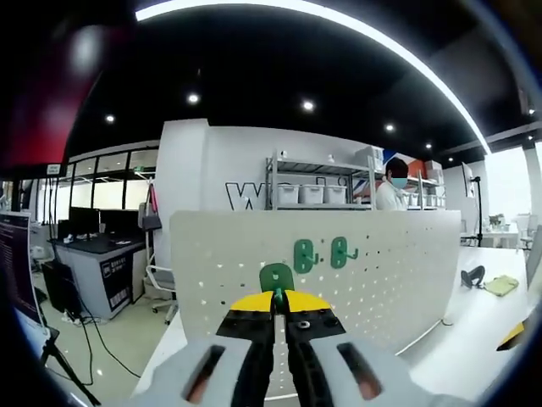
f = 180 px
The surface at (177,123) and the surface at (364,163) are 3.11 m apart.
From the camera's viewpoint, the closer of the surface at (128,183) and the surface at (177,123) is the surface at (177,123).
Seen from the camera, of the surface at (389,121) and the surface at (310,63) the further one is the surface at (389,121).
